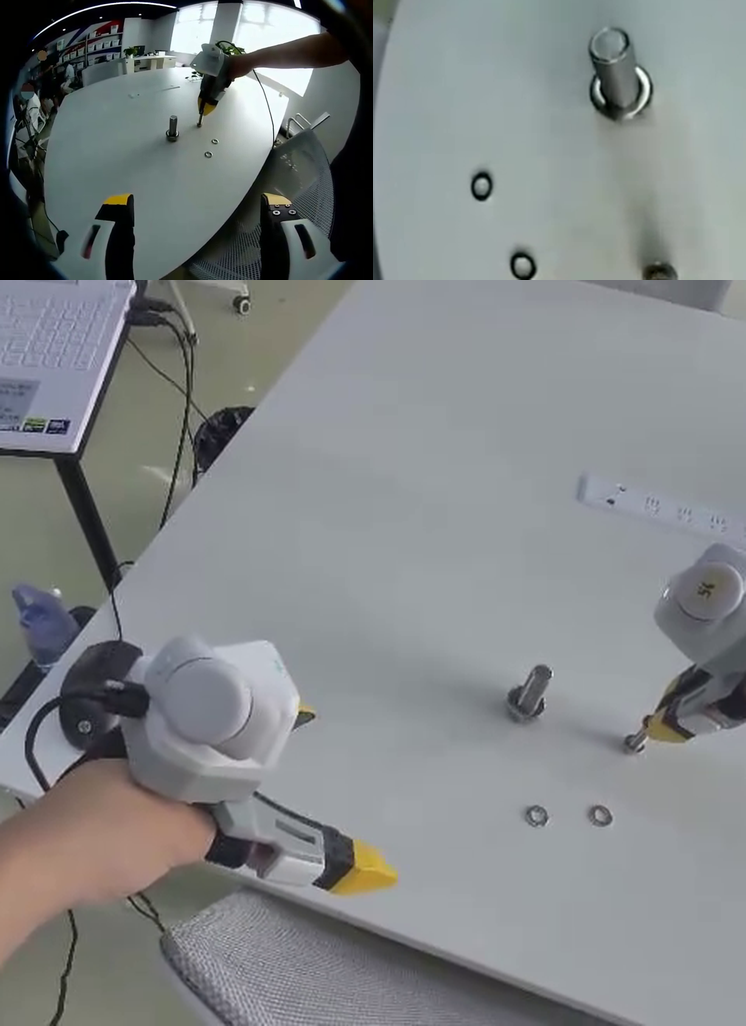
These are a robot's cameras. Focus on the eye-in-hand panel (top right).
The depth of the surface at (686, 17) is 0.183 m.
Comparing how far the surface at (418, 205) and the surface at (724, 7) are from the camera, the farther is the surface at (418, 205).
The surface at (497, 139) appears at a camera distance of 0.200 m.
